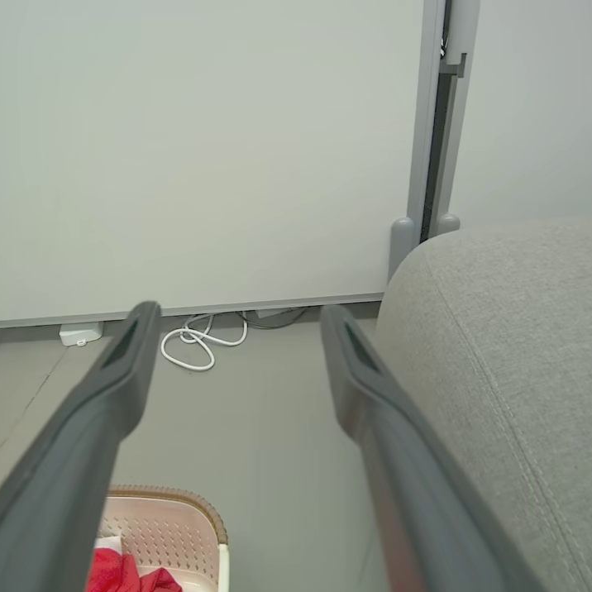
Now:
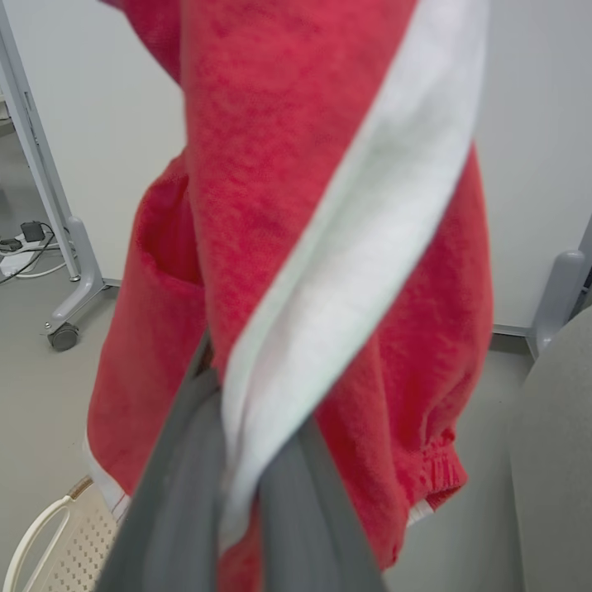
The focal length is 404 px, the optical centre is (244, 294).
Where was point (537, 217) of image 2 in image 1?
[369, 194]
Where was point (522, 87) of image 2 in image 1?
[329, 85]
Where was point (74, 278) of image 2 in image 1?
out of view
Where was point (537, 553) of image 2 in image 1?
hidden
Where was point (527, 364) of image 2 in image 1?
hidden
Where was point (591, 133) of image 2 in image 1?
[392, 117]
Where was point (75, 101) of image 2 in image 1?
out of view
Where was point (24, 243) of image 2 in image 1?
out of view
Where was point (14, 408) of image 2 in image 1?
out of view
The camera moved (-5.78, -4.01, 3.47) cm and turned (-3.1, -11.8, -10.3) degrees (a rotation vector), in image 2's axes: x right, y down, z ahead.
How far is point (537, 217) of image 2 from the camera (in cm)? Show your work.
In image 1: (369, 194)
Lens distortion: too large to triangulate
Depth by eye ≈ 60.3 cm
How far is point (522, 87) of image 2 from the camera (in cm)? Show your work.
In image 1: (329, 85)
Lens distortion: too large to triangulate
Depth by eye ≈ 51.9 cm
